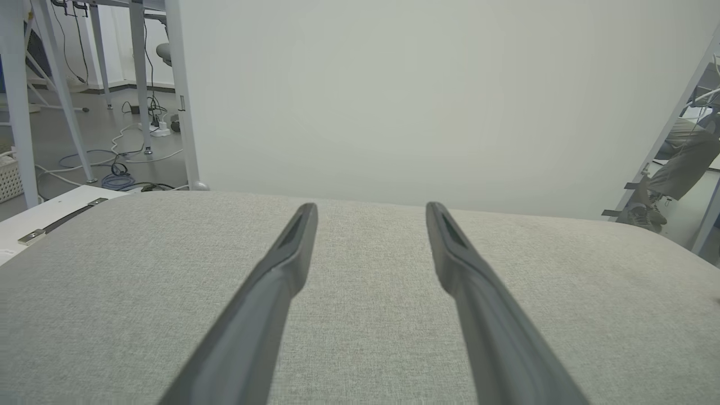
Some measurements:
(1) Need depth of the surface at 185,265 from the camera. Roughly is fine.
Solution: 290 millimetres
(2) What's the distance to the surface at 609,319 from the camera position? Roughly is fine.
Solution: 290 millimetres
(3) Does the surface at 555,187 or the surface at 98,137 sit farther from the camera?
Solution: The surface at 98,137
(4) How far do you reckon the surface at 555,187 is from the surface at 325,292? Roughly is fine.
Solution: 749 millimetres
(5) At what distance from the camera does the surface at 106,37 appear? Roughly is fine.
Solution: 2318 millimetres
